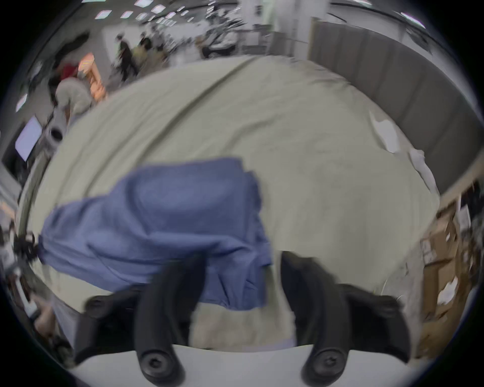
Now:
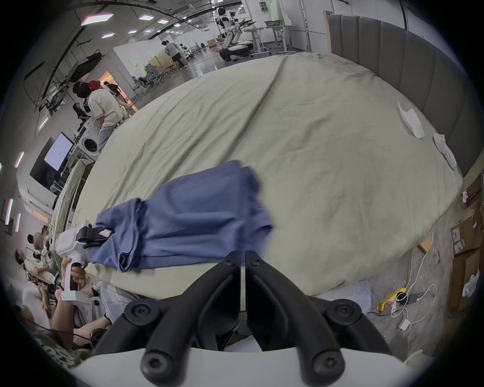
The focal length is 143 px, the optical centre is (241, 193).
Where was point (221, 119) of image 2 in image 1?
[150, 120]
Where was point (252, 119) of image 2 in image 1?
[179, 121]
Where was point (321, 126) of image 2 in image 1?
[257, 131]
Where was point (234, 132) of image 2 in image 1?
[154, 136]
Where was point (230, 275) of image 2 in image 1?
on the gripper
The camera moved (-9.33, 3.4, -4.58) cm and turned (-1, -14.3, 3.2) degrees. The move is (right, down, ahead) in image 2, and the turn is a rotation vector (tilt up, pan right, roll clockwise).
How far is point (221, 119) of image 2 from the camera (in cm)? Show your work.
In image 1: (150, 120)
Lens distortion: too large to triangulate
Estimated depth ≈ 34.4 cm
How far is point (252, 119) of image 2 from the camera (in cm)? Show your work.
In image 1: (179, 121)
Lens distortion: too large to triangulate
Estimated depth ≈ 30.9 cm
